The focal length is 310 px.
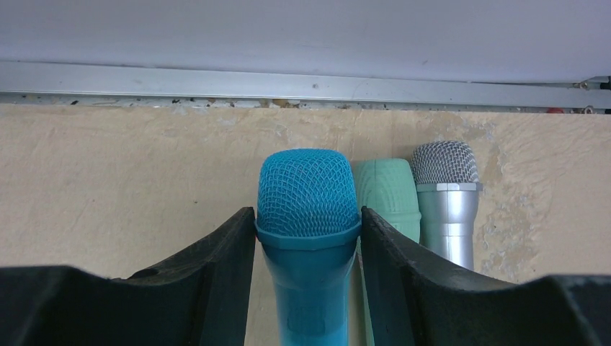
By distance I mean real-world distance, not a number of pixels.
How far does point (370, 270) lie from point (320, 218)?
0.03m

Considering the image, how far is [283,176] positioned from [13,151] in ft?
0.57

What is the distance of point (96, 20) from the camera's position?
160 millimetres

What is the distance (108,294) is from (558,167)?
1.141 feet

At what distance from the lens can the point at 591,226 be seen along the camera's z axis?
281 millimetres

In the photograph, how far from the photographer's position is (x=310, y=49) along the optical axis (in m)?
0.21

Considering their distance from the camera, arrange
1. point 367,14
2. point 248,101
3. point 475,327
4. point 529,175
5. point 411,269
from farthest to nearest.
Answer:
point 529,175, point 248,101, point 367,14, point 411,269, point 475,327

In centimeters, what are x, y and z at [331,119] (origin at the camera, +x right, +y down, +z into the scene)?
(1.5, -4.3, 23.3)

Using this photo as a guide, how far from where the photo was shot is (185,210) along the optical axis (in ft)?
0.66

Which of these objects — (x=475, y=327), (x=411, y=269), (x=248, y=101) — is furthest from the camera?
(x=248, y=101)

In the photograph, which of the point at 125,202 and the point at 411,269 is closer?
the point at 411,269

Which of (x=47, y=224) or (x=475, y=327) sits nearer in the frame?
(x=475, y=327)

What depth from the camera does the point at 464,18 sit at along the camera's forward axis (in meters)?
0.18

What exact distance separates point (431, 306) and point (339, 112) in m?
0.19

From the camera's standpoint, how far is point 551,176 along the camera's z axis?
27.8 centimetres

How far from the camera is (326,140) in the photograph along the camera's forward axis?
0.23m

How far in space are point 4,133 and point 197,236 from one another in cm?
12.6

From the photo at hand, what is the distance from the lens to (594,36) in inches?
8.78

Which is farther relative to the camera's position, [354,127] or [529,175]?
[529,175]

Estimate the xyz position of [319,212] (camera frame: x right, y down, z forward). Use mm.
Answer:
(3, 13, 120)

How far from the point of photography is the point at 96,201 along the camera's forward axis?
18.8cm

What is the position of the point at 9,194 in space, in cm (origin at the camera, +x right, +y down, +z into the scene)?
(-17.4, 1.0, 17.8)

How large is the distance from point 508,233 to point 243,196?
217 mm
